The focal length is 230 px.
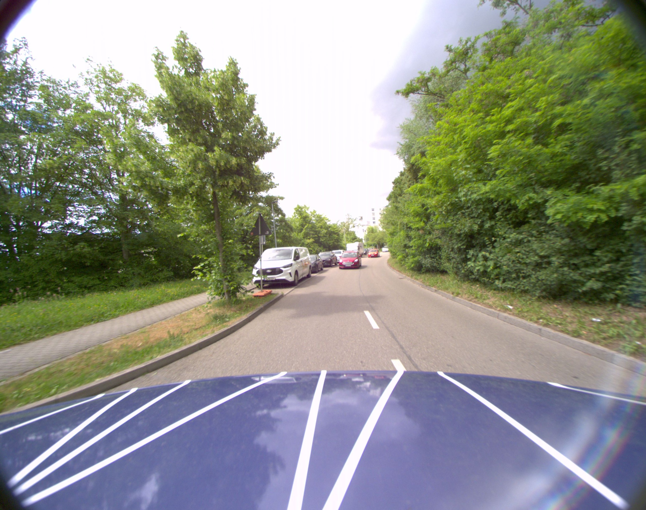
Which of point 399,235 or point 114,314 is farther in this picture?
point 399,235

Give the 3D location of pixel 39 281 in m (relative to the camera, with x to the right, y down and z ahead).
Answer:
(-12.63, 1.05, 10.05)

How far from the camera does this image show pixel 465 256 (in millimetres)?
7205

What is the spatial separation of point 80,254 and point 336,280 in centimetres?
1302

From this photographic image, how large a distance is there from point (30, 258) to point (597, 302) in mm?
19822

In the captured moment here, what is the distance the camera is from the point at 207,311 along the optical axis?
22.5ft

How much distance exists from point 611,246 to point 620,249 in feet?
0.41

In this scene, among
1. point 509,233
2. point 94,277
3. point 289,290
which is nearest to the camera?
point 509,233

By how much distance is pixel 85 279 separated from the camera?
1133 cm

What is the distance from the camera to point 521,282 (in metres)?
5.18

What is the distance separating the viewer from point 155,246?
50.0 ft

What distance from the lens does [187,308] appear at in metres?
7.63

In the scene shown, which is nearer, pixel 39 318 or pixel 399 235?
pixel 39 318

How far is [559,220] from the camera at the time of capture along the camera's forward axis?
370 cm

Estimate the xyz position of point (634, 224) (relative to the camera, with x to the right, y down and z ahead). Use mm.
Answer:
(4249, -455, 3104)

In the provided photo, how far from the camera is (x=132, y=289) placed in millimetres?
11474

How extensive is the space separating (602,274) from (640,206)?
3.80 feet

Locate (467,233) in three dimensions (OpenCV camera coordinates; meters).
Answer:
(3.88, -0.65, 6.15)

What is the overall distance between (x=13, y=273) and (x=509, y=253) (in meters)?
18.6

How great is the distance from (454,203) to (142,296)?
37.8ft

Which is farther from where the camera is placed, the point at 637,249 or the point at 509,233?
the point at 509,233

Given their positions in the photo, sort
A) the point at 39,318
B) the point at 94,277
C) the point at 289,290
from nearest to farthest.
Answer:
the point at 39,318
the point at 289,290
the point at 94,277

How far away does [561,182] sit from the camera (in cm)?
415
